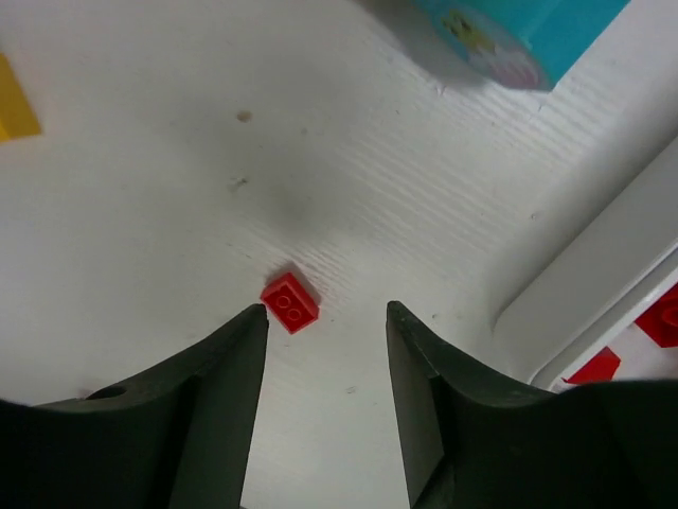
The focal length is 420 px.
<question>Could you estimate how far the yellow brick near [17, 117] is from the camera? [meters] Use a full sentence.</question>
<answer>The z-distance from the camera to the yellow brick near [17, 117] is 0.160 meters.</answer>
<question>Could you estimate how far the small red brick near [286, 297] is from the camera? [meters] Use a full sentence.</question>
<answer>The z-distance from the camera to the small red brick near [286, 297] is 0.187 meters.</answer>
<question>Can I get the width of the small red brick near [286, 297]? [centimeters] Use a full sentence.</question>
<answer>Width-wise, the small red brick near [286, 297] comes in at 2.5 centimeters.</answer>
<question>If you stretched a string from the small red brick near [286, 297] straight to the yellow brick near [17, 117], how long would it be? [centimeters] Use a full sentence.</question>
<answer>The estimated distance from the yellow brick near [17, 117] to the small red brick near [286, 297] is 12.7 centimeters.</answer>
